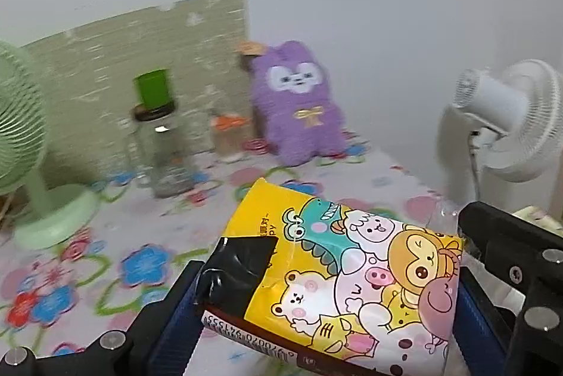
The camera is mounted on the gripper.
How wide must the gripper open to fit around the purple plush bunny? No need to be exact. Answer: 12 centimetres
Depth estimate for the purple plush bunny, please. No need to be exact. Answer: 58 centimetres
